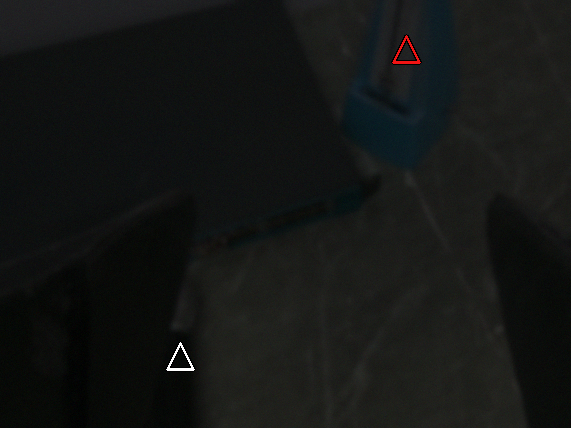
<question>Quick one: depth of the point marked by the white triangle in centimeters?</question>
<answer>40.2</answer>
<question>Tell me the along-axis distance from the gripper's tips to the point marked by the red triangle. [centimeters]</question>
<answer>26.7</answer>
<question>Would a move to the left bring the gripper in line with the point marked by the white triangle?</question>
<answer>Yes</answer>
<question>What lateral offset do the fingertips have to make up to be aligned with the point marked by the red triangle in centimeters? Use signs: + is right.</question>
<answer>4.3</answer>
